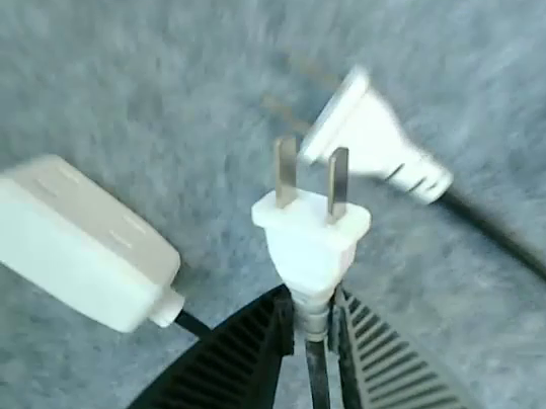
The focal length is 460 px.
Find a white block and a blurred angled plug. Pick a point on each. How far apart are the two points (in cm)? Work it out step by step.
White block: pixel (81, 246), depth ≈ 12.3 cm
Blurred angled plug: pixel (369, 140), depth ≈ 12.5 cm
Offset in the image plane ≈ 8.3 cm
Depth offset = 12.5 - 12.3 = 0.2 cm
Straight-line distance = sqrt(offset in the image plane^2 + depth offset^2) = sqrt(8.3^2 + 0.2^2) = 8.3 cm
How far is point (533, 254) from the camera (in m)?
0.146
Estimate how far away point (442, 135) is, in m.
0.130
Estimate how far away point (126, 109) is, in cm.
13.1
